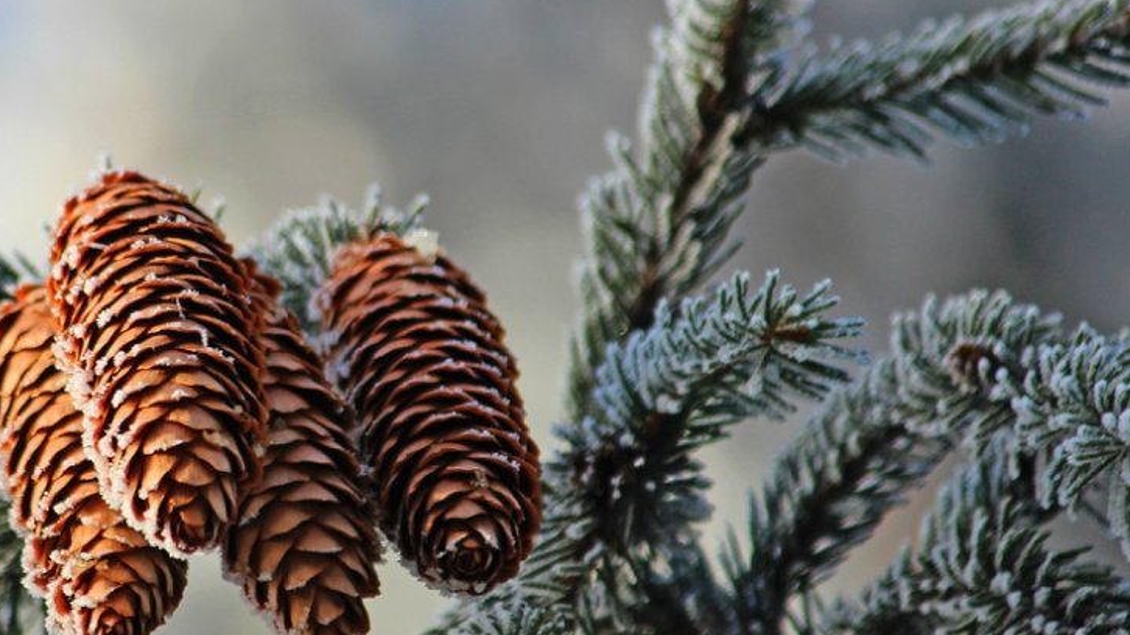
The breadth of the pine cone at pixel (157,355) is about 23 mm.
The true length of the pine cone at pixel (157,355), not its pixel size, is 47 mm.
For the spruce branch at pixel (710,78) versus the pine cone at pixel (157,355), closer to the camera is the pine cone.
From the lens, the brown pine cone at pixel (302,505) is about 242 mm away.
